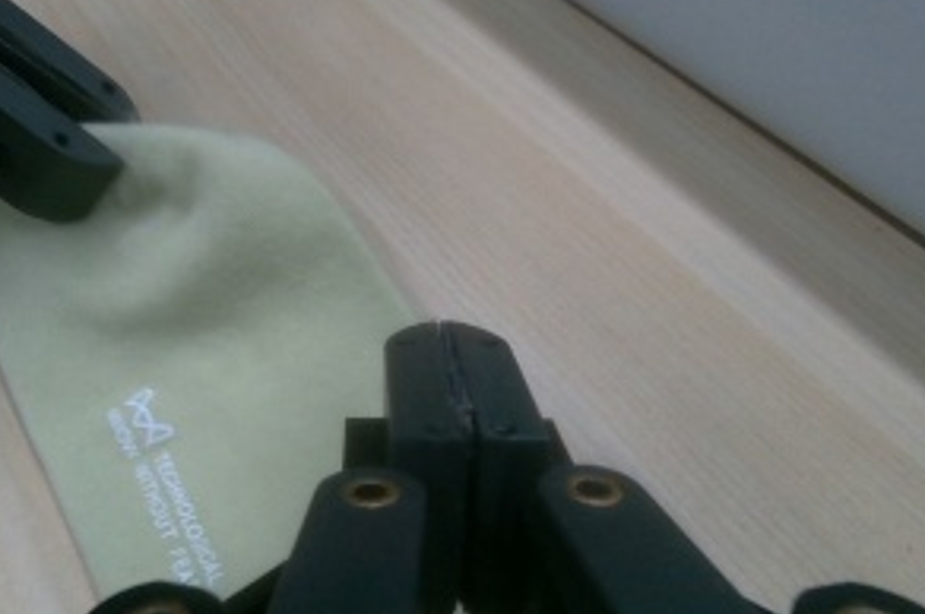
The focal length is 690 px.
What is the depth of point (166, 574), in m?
0.122
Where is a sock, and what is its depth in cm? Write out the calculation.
Pixel: (182, 333)
Edges: (23, 423), (376, 266)
Size in the image = √((376 − 23)² + (423 − 266)²) = 386 px
Real size ≈ 8.5 cm
Distance = focal length × real size / size in the image = 690 × 8.5 / 386 = 15.2 cm
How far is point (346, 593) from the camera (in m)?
0.052
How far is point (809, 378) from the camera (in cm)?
14.3
